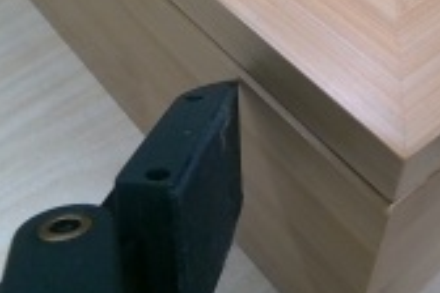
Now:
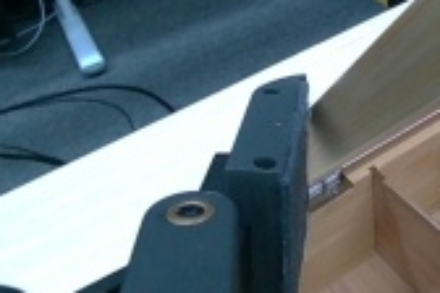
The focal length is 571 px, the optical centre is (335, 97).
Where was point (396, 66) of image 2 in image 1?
moved
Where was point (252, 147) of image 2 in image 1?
on the gripper
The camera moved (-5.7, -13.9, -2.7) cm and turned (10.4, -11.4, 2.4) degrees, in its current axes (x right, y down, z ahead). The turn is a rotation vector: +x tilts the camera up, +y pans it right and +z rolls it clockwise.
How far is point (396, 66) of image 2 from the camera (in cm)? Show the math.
Same point in image 1: it moved, so can't triangulate
Depth by eye ≈ 8.4 cm
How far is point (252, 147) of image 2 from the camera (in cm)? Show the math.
Same point in image 1: it moves with the camera, so can't triangulate
Depth by eye ≈ 8.2 cm
